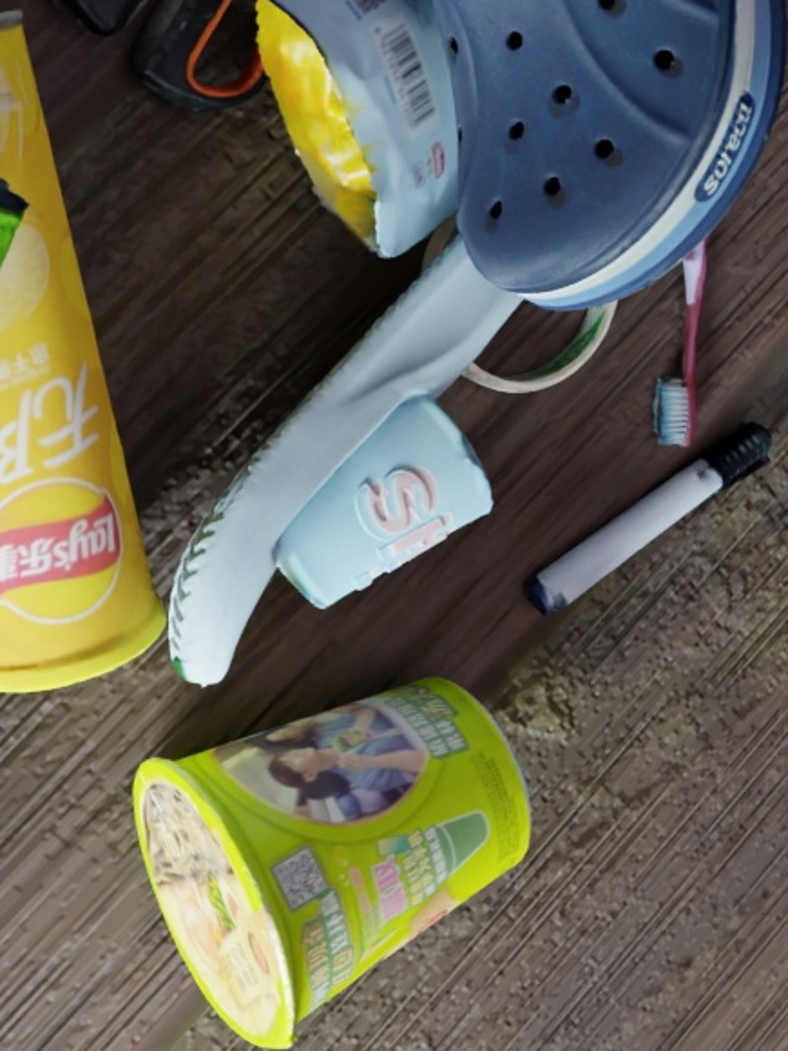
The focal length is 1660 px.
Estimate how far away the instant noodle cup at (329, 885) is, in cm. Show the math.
Edges: (159, 911), (527, 788)
Actual size parallel to the image plane ≈ 14.6 cm
Apparent size = sqrt((527 - 159)^2 + (911 - 788)^2) = 388 px
Depth = focal length * actual size / apparent size = 1660 * 14.6 / 388 = 62.5 cm
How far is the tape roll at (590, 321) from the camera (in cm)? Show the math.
Edges: (421, 260), (599, 349)
Actual size parallel to the image plane ≈ 7.9 cm
Apparent size = sqrt((599 - 421)^2 + (349 - 260)^2) = 199 px
Depth = focal length * actual size / apparent size = 1660 * 7.9 / 199 = 65.9 cm
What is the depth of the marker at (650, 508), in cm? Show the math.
Edges: (531, 604), (769, 432)
Actual size parallel to the image plane ≈ 12.6 cm
Apparent size = sqrt((769 - 531)^2 + (604 - 432)^2) = 294 px
Depth = focal length * actual size / apparent size = 1660 * 12.6 / 294 = 71.1 cm
